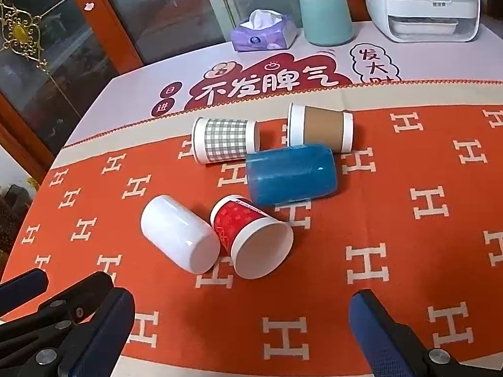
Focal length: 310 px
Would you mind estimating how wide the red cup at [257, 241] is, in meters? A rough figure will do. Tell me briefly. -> roughly 0.06 metres
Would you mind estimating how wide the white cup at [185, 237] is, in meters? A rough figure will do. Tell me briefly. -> roughly 0.06 metres
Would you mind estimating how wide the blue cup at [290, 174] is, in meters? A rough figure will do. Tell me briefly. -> roughly 0.07 metres
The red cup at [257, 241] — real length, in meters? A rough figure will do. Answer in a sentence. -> It's 0.10 metres long.
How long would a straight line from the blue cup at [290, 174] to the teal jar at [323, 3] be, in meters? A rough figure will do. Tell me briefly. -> approx 0.44 metres
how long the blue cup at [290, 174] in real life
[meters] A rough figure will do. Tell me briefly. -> 0.10 metres or so.
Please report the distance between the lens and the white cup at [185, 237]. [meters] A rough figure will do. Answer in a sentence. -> The white cup at [185, 237] sits about 0.33 metres away.
